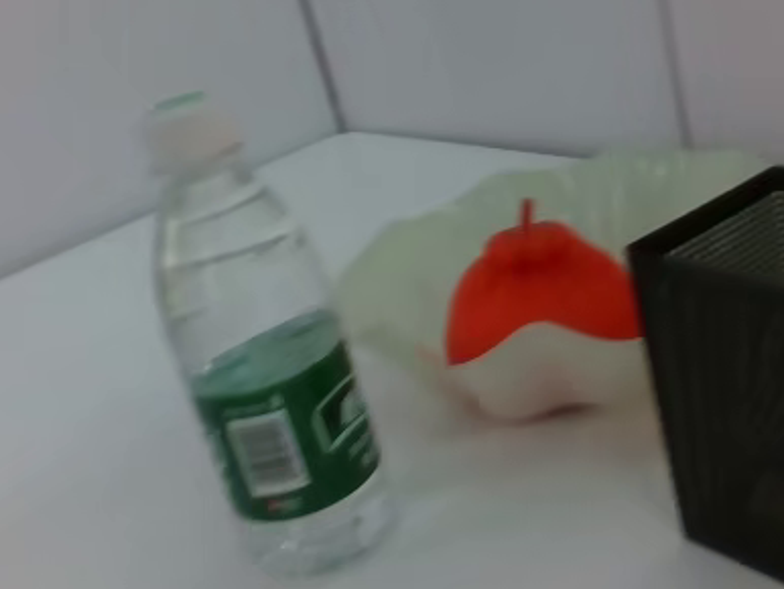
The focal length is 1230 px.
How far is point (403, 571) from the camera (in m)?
0.446
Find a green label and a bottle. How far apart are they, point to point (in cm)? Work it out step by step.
Green label: pixel (291, 439), depth ≈ 43.4 cm
Bottle: pixel (250, 323), depth ≈ 42.4 cm
Gap in the image plane ≈ 4.3 cm
Depth gap = 43.4 − 42.4 = 1.0 cm
Total distance = √(gap in the image plane² + depth gap²) = √(4.3² + 1.0²) = 4.4 cm
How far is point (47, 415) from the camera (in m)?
0.661
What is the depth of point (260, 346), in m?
0.425
